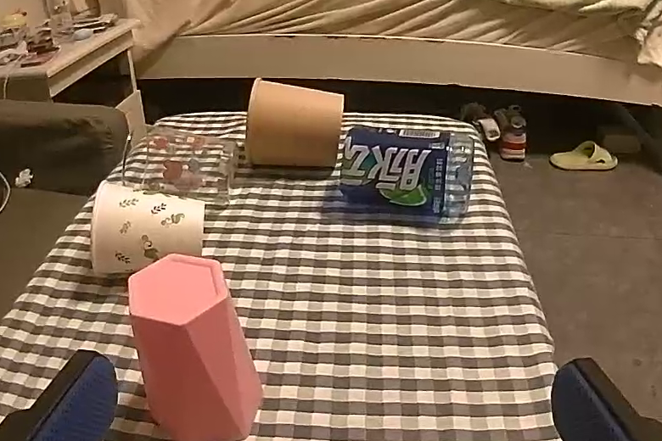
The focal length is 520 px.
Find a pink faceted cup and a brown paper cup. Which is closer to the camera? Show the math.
Pink faceted cup: at (193, 348), depth ≈ 22.5 cm
Brown paper cup: at (295, 125), depth ≈ 47.8 cm
Compare the depths: 22.5 < 47.8
Closer to the camera: pink faceted cup
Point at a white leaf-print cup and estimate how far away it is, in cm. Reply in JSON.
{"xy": [147, 225], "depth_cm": 35.0}
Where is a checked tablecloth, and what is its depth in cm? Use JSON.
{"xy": [380, 401], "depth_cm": 29.0}
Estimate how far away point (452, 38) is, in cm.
142.0
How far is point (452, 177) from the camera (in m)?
0.417
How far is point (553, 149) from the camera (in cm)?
164.8
